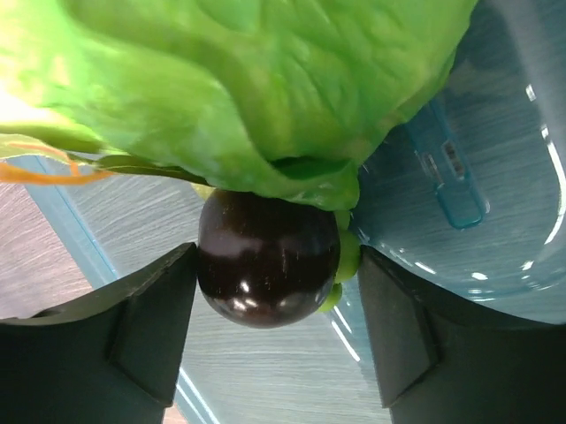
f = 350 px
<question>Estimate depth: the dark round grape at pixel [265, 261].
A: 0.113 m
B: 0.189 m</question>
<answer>A</answer>
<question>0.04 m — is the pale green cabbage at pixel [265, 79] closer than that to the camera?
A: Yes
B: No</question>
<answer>B</answer>
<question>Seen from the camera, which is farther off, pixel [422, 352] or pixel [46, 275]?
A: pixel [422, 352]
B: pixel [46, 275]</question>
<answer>B</answer>
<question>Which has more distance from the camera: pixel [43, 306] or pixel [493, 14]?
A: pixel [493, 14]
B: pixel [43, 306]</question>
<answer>B</answer>
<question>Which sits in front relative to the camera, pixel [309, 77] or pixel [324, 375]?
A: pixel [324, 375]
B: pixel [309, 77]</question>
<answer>B</answer>
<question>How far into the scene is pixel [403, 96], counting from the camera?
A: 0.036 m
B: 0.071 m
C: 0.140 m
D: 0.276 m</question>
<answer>B</answer>
